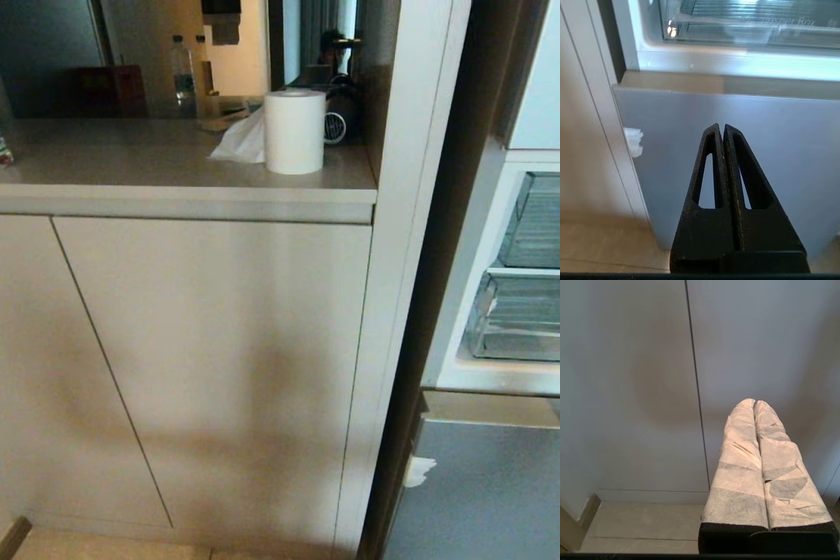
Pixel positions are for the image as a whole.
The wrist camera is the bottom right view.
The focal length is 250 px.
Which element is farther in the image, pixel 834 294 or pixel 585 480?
pixel 585 480

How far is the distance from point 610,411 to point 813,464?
67.5 centimetres

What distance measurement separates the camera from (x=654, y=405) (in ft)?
2.379

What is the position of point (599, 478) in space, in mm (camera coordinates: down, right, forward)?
(223, -382, 1023)

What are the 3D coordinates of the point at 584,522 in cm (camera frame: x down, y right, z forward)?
(40.6, -45.4, 106.6)

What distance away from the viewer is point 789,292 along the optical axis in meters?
0.478

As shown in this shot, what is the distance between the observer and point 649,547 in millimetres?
1021

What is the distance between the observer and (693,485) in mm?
1016

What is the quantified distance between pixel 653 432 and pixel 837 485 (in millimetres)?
716

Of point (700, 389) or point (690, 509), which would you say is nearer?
point (700, 389)

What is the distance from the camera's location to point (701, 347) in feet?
1.913

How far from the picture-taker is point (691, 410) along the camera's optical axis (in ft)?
2.382

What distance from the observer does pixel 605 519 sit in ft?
3.675

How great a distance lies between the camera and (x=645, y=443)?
33.35 inches

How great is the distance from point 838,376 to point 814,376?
0.058m

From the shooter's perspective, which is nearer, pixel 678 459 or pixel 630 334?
pixel 630 334

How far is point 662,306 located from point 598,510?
945 millimetres

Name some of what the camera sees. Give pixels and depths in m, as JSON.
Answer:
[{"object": "cabinet doors", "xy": [637, 376], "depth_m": 0.658}]
